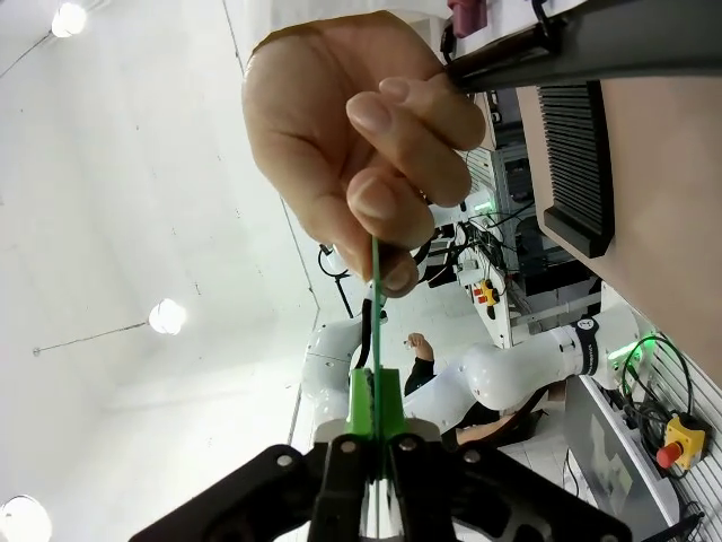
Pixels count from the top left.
Question: Depth check: which is nearer the camera, pixel (502, 339) or pixel (150, 128)?
A: pixel (150, 128) B: pixel (502, 339)
Answer: B

Question: What's the spatial distance between pixel (545, 453) and pixel (207, 351)?
A: 214 centimeters B: 102 centimeters C: 943 centimeters D: 449 centimeters
Answer: D

Question: how far is it pixel (502, 339) to pixel (120, 421)
A: 453 centimeters B: 905 centimeters
Answer: A

